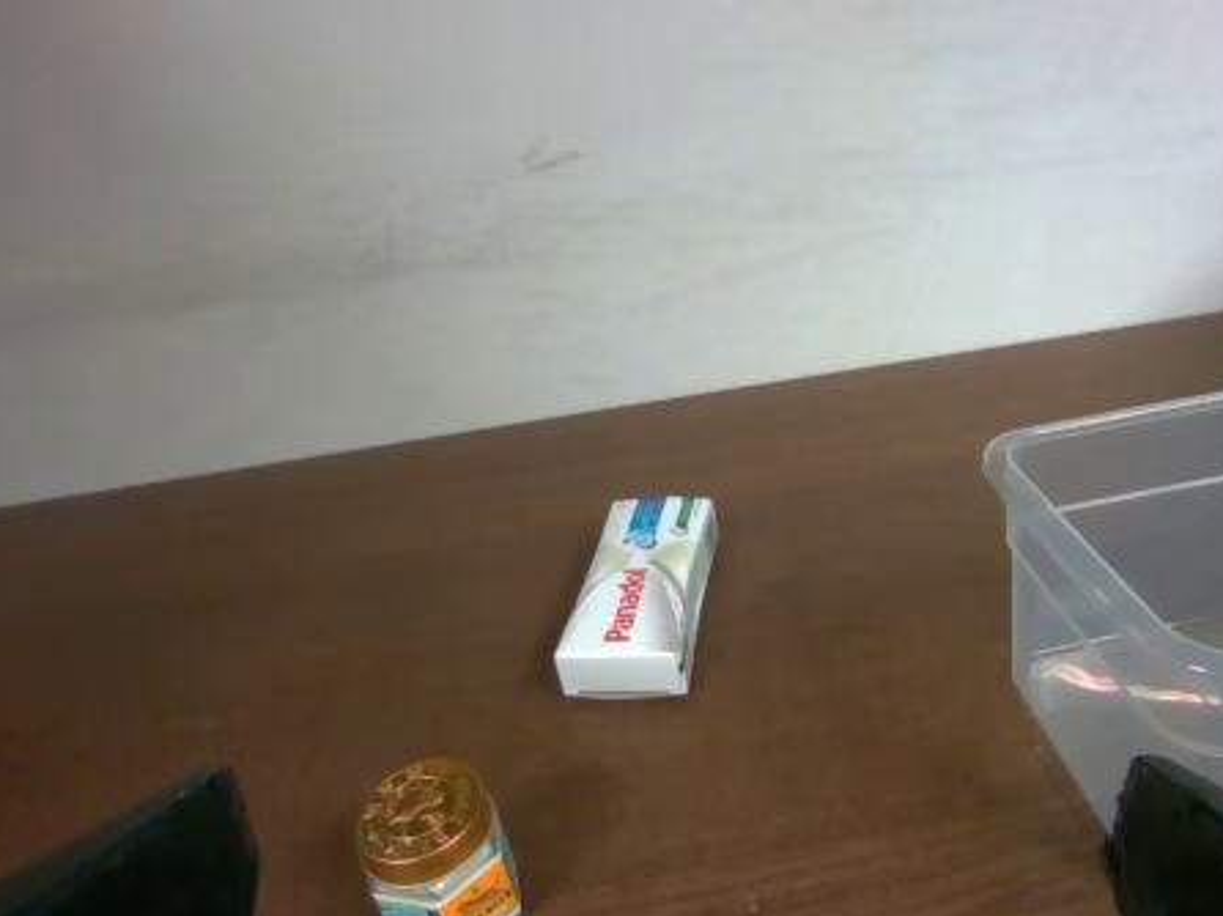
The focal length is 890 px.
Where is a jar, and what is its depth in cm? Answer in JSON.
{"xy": [434, 851], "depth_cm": 24.7}
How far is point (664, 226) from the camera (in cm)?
56.8
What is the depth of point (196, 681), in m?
0.415
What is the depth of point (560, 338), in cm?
59.8
